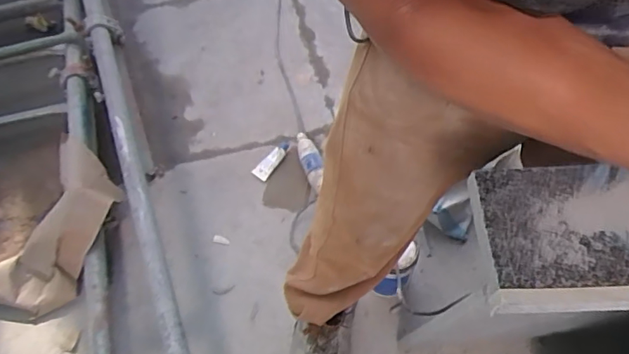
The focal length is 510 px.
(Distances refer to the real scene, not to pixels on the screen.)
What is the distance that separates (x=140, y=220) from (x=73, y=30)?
0.516m

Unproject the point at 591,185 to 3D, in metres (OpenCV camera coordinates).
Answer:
(0.194, 0.006, 0.357)

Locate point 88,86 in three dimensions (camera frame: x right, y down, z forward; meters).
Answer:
(-0.524, -0.210, 1.182)

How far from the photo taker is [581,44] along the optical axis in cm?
29.4

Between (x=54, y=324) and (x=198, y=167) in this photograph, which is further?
(x=198, y=167)

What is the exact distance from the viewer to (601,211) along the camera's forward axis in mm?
347

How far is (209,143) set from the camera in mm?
1259

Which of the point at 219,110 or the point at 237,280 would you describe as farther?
the point at 219,110

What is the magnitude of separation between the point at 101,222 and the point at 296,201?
428 millimetres

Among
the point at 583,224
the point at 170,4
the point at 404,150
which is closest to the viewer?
the point at 583,224

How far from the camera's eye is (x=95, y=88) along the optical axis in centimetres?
118.9

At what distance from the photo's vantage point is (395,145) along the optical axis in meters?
0.553

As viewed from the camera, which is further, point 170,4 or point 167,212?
point 170,4

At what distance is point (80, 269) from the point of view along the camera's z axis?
1.067m

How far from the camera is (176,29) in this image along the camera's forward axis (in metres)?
1.391

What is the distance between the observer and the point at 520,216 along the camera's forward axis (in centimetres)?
34.7

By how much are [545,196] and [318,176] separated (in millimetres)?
834

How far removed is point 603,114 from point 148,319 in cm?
103.2

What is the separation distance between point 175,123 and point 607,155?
119.3 cm

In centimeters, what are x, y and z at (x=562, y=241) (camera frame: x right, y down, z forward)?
(16.4, 4.3, 33.6)

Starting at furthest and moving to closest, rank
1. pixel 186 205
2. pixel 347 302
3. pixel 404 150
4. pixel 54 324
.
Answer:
pixel 186 205, pixel 54 324, pixel 347 302, pixel 404 150

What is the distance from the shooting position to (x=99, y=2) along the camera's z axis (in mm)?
1157

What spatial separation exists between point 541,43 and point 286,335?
874 mm
